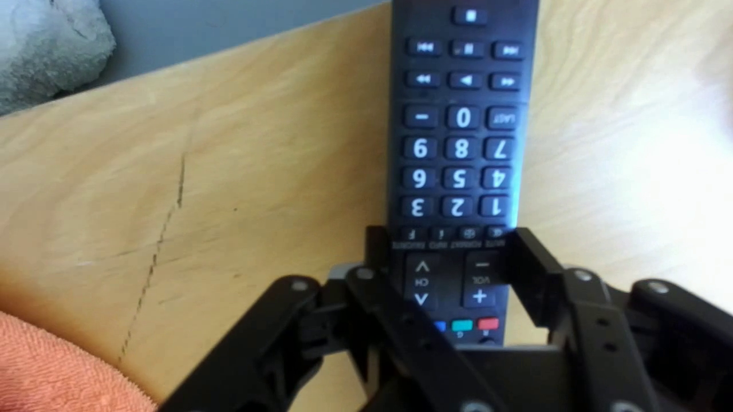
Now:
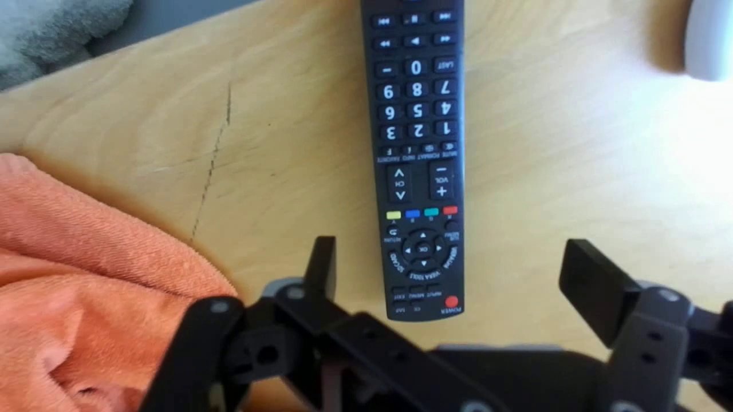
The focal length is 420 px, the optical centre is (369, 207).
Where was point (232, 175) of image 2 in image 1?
[181, 275]
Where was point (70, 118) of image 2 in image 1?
out of view
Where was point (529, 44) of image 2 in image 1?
[590, 117]
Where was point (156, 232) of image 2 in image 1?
[67, 350]
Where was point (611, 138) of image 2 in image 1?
[698, 242]
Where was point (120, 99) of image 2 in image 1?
[33, 170]
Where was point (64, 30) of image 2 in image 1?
[25, 81]
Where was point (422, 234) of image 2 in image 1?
hidden
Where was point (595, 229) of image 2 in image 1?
hidden
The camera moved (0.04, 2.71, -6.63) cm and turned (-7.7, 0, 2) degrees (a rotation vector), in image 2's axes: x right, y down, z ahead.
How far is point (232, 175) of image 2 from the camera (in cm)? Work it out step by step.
In image 1: (181, 275)
Lens distortion: small
With the camera's turn undone = (181, 275) rotated by (7.7, 0, -2) degrees = (185, 224)
Shift in y = 224 - 175 = 49 px
Pixels from centre = 224 - 207 = 17 px
Depth = (focal length × move down - pixels from centre × move ahead) / shift = (420 × 2.71 - 17 × (-6.63)) / 49 = (1138.2 - (-112.71)) / 49 = 1250.91 / 49 = 25.5 cm
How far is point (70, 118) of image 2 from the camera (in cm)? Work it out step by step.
In image 1: out of view, so can't triangulate
Depth ≈ 24.1 cm
